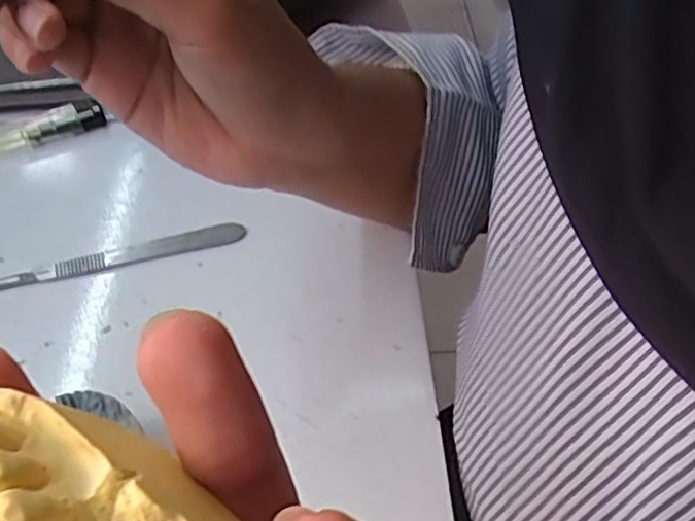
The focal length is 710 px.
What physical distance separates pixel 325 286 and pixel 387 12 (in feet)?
1.025

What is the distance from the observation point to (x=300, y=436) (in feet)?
0.934

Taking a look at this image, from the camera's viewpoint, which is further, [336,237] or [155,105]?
[336,237]

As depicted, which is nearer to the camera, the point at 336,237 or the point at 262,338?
the point at 262,338

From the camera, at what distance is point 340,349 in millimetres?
314

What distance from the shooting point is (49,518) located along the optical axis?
0.263 feet

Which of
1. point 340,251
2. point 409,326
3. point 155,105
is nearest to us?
point 155,105

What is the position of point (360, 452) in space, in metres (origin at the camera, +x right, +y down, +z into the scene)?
(0.005, 0.077, 0.284)

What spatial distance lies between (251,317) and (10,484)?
245 mm

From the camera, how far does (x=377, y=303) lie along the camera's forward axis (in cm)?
33.0

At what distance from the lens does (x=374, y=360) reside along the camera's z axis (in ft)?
1.015

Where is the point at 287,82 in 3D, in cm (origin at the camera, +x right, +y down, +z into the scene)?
(-2.0, -5.8, 23.3)

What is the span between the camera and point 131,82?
0.239 meters

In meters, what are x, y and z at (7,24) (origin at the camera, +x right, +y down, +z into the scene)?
(-0.095, -0.066, 0.199)

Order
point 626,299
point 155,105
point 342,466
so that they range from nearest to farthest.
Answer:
point 626,299 < point 155,105 < point 342,466

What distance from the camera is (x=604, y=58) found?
194 mm

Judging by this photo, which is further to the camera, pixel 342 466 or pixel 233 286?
pixel 233 286

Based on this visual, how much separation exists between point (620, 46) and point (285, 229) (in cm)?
20.9

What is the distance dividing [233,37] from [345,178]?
0.084 m

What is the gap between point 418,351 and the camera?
31.1 centimetres

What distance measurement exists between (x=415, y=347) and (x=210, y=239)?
11.9cm

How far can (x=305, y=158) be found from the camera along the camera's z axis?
26.0 centimetres

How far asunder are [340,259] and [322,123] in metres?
0.109
